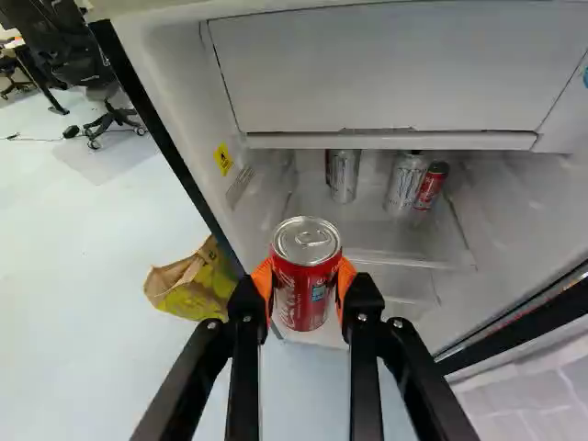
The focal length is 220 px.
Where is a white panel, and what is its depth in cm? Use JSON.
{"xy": [387, 74], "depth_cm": 20.1}
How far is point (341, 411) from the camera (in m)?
0.584
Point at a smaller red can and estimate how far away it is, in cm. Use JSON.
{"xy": [432, 187], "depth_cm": 45.3}
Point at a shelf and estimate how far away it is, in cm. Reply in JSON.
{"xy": [387, 238], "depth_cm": 64.5}
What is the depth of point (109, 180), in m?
1.479
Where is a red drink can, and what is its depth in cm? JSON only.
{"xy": [305, 292], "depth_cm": 15.9}
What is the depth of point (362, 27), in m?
0.175
